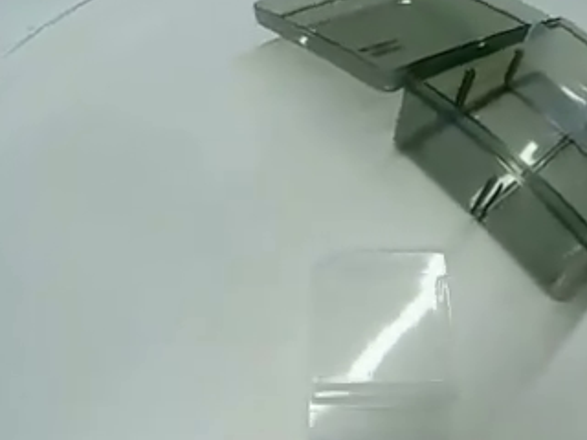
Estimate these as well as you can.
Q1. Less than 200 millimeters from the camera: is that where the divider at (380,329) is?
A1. Yes

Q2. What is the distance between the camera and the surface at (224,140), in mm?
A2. Around 190 millimeters

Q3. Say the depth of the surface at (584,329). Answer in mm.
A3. Around 128 millimeters

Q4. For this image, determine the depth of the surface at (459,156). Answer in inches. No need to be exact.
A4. Around 6 inches

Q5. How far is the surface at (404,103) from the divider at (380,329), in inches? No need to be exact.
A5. Around 4 inches

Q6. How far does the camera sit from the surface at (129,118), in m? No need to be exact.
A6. Around 0.21 meters

